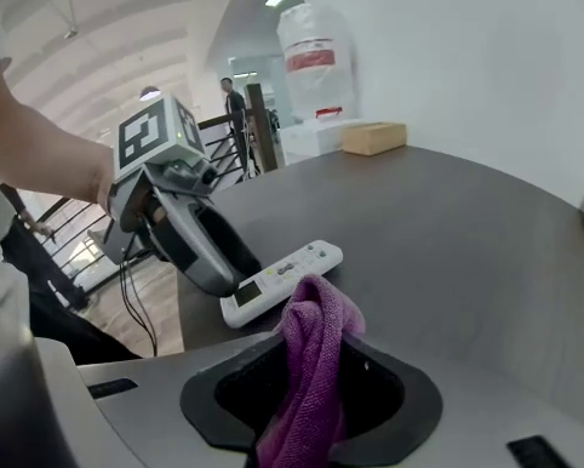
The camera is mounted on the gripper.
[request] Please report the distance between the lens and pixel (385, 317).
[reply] 14.1cm
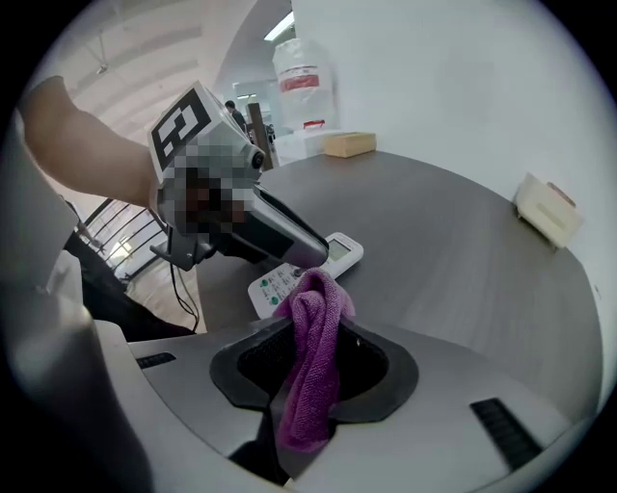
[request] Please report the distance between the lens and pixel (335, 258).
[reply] 15.8cm
